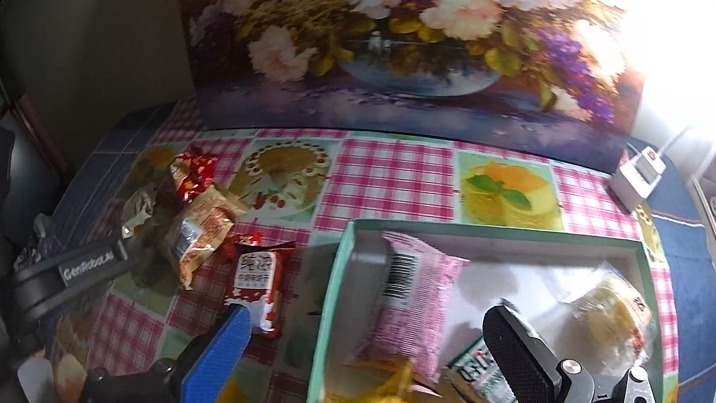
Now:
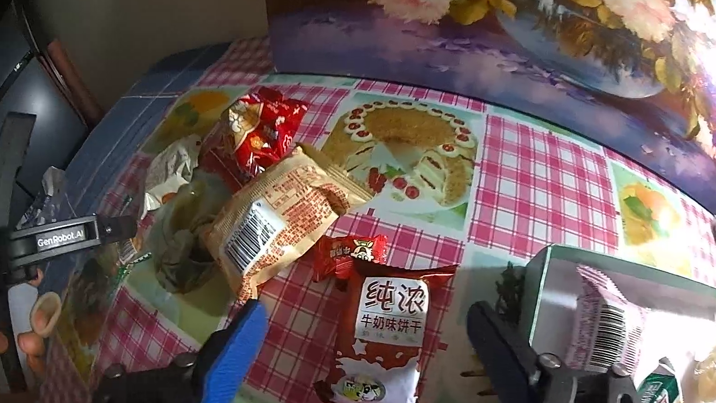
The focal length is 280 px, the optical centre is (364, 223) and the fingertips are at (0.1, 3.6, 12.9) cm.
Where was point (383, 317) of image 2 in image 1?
[249, 274]
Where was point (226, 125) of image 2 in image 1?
[170, 175]
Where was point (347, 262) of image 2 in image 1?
[233, 247]
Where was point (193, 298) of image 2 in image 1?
[156, 288]
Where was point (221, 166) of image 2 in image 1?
[171, 203]
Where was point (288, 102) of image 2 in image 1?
[206, 156]
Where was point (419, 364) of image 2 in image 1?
[268, 300]
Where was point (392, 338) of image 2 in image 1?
[253, 285]
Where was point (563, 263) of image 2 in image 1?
[369, 232]
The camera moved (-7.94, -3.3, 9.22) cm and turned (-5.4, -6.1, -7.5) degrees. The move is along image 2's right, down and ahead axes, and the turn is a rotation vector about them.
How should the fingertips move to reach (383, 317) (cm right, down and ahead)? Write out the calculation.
Same point in image 1: (249, 274)
Lens distortion: too large to triangulate
Estimated depth ~ 12.2 cm
Right of the camera ~ 0.9 cm
Down from the camera ~ 4.3 cm
From the fingertips = (right, down, depth) - fingertips = (0.9, 4.3, 12.2) - (0.1, 3.6, 12.9) = (0.8, 0.7, -0.7) cm
If I closed now, would that point be between the fingertips? yes
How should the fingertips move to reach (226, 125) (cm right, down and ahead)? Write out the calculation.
Same point in image 1: (170, 175)
Lens distortion: too large to triangulate
Estimated depth ~ 18.0 cm
Right of the camera ~ -10.2 cm
Down from the camera ~ -7.3 cm
From the fingertips = (right, down, depth) - fingertips = (-10.2, -7.3, 18.0) - (0.1, 3.6, 12.9) = (-10.3, -10.9, 5.1) cm
If I closed now, would that point be between the fingertips? no
